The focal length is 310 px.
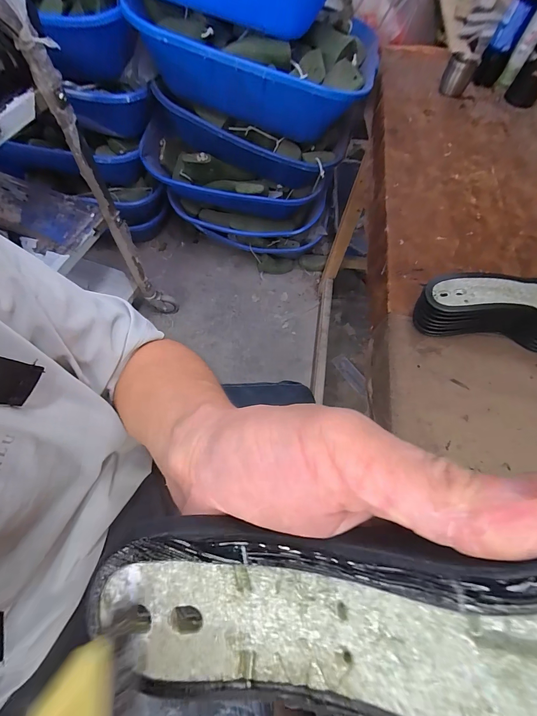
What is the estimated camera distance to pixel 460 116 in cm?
65.9

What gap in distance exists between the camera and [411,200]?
0.546 meters

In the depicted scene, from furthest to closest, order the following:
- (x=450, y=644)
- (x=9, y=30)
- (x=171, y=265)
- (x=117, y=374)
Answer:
(x=171, y=265)
(x=9, y=30)
(x=117, y=374)
(x=450, y=644)

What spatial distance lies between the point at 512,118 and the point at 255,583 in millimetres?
993

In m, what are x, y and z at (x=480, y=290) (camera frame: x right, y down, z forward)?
(0.254, -0.080, 0.371)

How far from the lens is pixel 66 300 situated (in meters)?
0.234

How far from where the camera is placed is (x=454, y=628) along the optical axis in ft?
0.247

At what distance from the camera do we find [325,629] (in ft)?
0.295

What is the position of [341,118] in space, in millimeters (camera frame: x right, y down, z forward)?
(181, -594, 770)

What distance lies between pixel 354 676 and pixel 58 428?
0.218 metres

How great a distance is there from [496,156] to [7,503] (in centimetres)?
88.4

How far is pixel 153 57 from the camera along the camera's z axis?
75.4cm

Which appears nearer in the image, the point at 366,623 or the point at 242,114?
the point at 366,623

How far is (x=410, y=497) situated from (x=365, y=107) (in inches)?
37.11

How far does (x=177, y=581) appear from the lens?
0.103 meters

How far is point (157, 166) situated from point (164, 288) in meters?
0.429

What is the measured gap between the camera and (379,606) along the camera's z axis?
85mm

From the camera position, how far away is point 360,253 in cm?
110.7

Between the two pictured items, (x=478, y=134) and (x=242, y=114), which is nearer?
(x=478, y=134)

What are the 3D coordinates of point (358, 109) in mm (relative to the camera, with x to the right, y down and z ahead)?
(218, -599, 747)

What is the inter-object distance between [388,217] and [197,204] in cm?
82.5

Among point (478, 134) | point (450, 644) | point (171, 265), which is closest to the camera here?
point (450, 644)

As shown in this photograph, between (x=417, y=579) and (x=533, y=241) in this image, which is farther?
(x=533, y=241)
